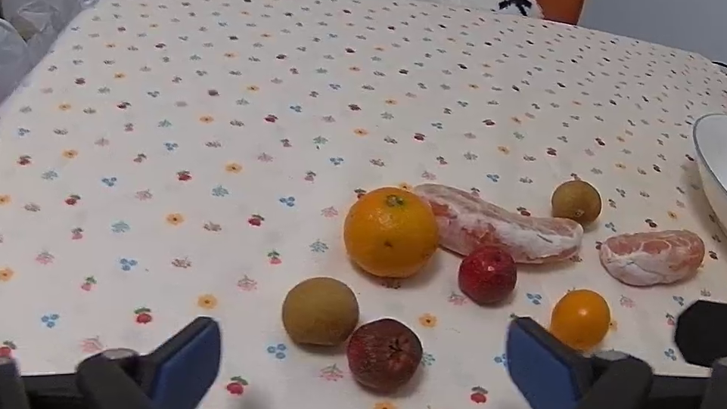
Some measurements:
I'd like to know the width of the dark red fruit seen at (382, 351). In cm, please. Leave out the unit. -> 2.5
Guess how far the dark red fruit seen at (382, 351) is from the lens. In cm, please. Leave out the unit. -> 18.5
